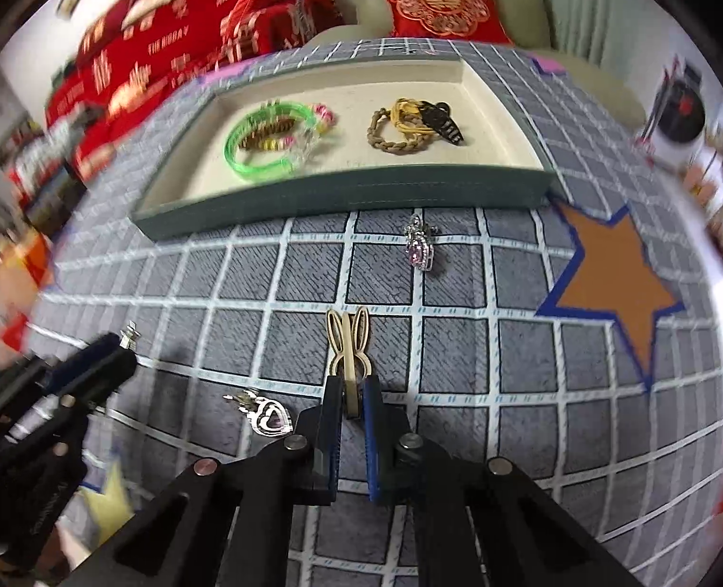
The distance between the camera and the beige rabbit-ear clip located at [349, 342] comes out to 5 inches.
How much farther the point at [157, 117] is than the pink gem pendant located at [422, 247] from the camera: 8 inches.
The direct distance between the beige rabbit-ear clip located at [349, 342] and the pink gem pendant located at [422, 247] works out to 2 inches.
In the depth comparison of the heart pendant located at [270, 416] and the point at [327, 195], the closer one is the heart pendant located at [270, 416].
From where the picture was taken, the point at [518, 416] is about 4 inches away.
